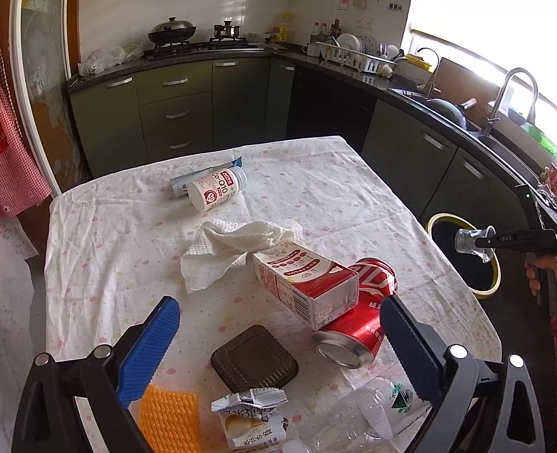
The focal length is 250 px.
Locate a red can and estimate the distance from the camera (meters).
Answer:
(359, 317), 0.207 meters

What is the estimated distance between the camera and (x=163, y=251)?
0.982 ft

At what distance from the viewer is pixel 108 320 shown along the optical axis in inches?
8.66

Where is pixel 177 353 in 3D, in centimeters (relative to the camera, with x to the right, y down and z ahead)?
(-10.4, 13.0, 21.4)

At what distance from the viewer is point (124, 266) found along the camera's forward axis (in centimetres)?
27.4

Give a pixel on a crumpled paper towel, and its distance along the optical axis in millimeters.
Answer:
[231,244], 293 millimeters

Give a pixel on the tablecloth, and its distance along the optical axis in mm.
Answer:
[98, 248], 283 mm

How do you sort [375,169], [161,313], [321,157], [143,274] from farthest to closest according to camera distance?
[375,169]
[321,157]
[143,274]
[161,313]

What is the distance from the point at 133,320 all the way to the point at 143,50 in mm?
1822

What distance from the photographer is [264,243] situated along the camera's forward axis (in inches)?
11.61

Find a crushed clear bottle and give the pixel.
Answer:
(351, 425)

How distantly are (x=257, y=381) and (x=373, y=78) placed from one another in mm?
1326

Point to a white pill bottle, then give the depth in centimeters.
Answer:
(217, 189), 34.0 centimeters

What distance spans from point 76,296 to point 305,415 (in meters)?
0.303

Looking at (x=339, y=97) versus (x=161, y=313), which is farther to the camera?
(x=339, y=97)

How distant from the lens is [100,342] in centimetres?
19.9

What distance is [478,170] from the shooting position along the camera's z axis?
61.6 cm

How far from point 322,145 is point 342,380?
17.19 inches

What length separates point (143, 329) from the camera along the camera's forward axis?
0.259ft

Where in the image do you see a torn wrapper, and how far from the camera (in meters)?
[253, 417], 0.148 meters

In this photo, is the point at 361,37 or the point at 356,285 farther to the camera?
the point at 361,37

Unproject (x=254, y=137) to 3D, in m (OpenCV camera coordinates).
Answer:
(-0.180, -0.666, 1.763)

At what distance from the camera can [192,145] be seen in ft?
5.033
